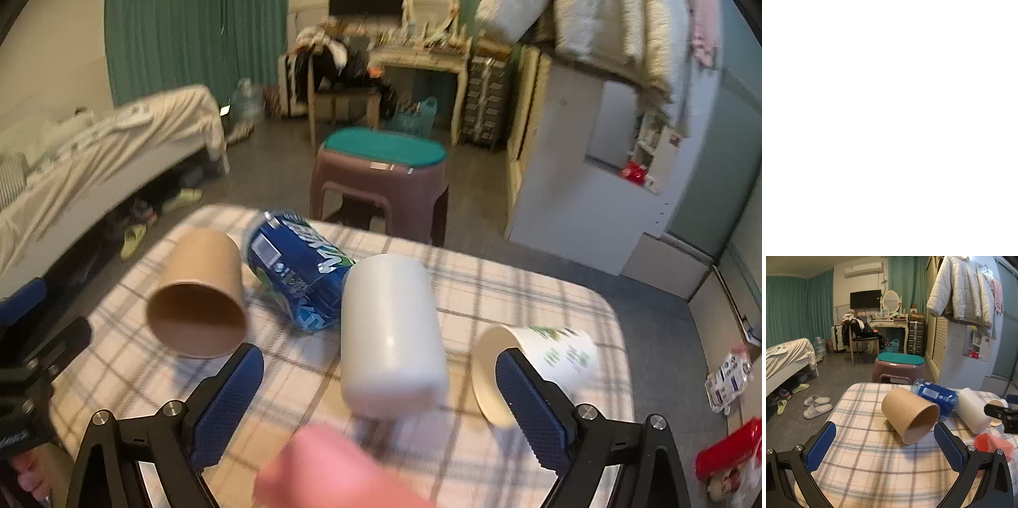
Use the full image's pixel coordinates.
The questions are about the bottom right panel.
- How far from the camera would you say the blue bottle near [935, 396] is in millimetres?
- ~247 mm
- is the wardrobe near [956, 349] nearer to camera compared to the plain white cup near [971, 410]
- no
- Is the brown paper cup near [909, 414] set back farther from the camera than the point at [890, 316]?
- no
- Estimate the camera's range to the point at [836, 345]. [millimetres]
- ~2444 mm
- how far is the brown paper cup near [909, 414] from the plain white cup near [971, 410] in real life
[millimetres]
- ~153 mm
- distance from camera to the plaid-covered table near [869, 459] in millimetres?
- ~172 mm
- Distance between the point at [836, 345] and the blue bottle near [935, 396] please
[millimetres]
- ~2718 mm
